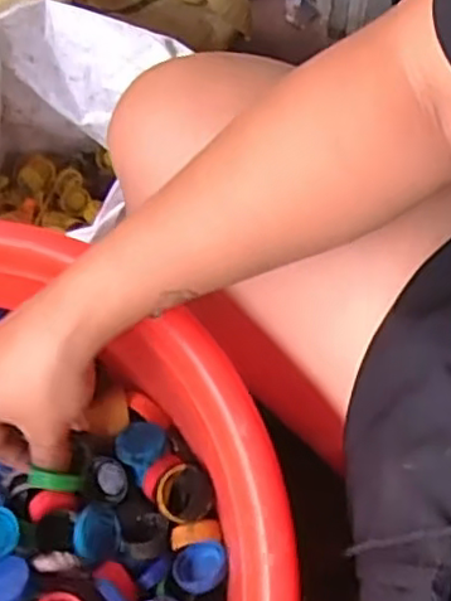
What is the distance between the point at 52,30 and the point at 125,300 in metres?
0.421

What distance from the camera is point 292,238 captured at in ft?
1.172

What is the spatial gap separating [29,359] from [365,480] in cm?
17.4

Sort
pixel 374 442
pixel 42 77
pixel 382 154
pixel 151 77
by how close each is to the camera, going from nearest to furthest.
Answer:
pixel 382 154 → pixel 374 442 → pixel 151 77 → pixel 42 77

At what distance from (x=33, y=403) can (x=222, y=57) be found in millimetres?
248

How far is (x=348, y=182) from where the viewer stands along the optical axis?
1.114 feet

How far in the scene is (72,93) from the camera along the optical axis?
70.6 centimetres

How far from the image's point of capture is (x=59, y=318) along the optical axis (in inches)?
14.81

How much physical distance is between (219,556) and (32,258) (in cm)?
20.5

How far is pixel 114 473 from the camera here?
20.41 inches

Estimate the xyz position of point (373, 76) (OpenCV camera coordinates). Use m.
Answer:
(0.062, -0.095, 0.316)

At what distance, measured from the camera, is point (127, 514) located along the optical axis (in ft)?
1.640

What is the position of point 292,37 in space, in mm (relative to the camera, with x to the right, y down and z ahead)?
(91, -355, 1001)

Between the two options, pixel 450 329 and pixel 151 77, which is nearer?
pixel 450 329

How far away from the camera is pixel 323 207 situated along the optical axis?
0.348 m

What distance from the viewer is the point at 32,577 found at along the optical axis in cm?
45.4

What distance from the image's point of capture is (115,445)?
1.645ft

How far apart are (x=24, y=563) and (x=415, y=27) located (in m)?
0.356

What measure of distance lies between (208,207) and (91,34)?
1.319ft

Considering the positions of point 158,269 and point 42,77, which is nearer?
point 158,269

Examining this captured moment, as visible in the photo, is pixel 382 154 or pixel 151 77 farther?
pixel 151 77

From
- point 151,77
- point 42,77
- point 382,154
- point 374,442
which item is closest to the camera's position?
point 382,154

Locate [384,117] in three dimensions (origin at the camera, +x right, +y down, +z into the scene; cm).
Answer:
(6.8, -7.8, 32.1)
